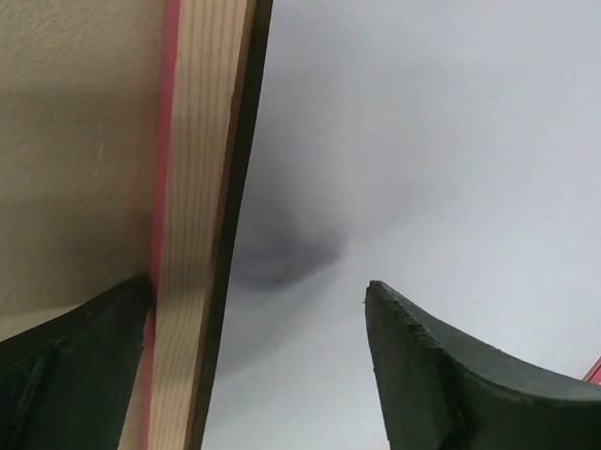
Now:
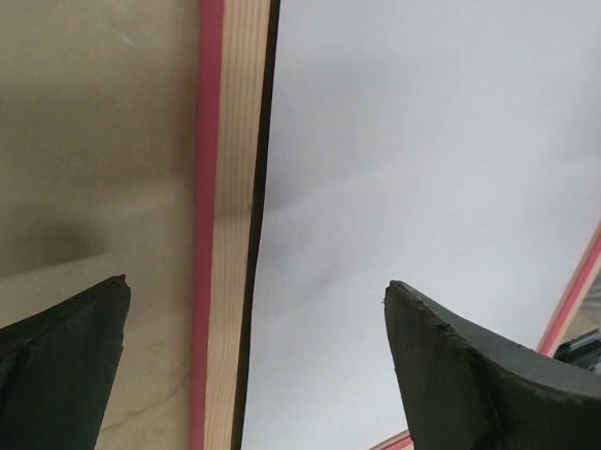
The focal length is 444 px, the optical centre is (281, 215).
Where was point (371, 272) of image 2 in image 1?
[479, 228]
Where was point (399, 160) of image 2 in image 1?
[545, 83]
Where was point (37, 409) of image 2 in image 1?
on the gripper
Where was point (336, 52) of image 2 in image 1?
out of view
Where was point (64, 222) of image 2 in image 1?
[130, 99]
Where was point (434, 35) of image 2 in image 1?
out of view
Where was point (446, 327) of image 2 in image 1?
on the gripper
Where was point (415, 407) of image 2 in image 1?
on the gripper
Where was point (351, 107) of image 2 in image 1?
out of view
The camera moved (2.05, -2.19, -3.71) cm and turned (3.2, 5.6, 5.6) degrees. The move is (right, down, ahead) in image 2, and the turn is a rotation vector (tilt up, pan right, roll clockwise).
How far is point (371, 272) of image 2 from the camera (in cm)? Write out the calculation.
In image 1: (479, 228)
Lens distortion: small
With the camera's turn undone = (479, 228) rotated by (-3.2, -5.6, -5.6) degrees = (431, 235)
Parallax in x = 431 − 371 = 60 px
Pixels from centre = 431 − 281 = 150 px
Depth = (focal length × move right − pixels from centre × move ahead) ÷ parallax = (444 × 2.05 − 150 × (-3.71)) ÷ 60 = (910.2 − (-556.5)) ÷ 60 = 1466.7 ÷ 60 = 24.4 cm
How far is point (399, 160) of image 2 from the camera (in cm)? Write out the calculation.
In image 1: (545, 83)
Lens distortion: small
With the camera's turn undone = (545, 83) rotated by (-3.2, -5.6, -5.6) degrees = (474, 94)
Parallax in x = 474 − 399 = 75 px
Pixels from centre = 474 − 281 = 193 px
Depth = (focal length × move right − pixels from centre × move ahead) ÷ parallax = (444 × 2.05 − 193 × (-3.71)) ÷ 75 = (910.2 − (-716.03)) ÷ 75 = 1626.23 ÷ 75 = 21.7 cm
